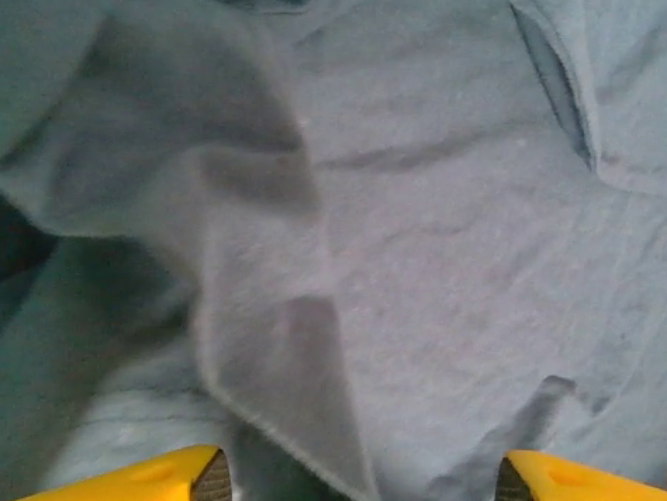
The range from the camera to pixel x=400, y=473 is 22.1 cm.
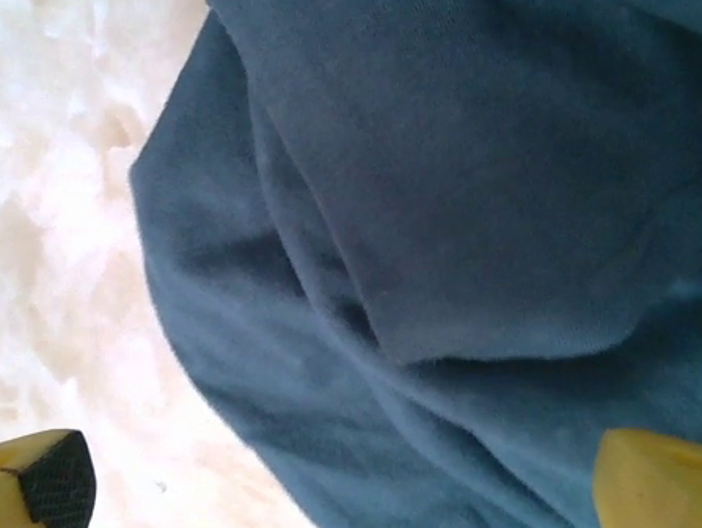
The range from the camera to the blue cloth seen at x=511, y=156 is 11.0 cm.
